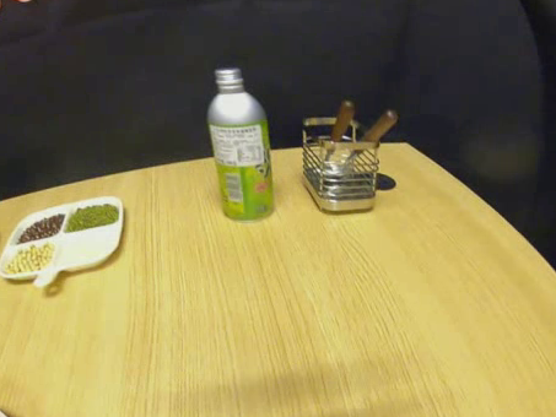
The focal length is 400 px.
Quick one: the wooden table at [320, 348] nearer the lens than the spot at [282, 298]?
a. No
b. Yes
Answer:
b
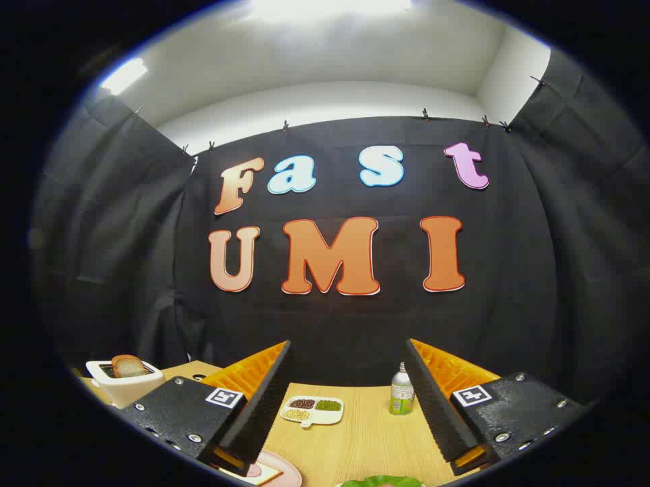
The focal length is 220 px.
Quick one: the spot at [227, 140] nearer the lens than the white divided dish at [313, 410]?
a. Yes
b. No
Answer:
b
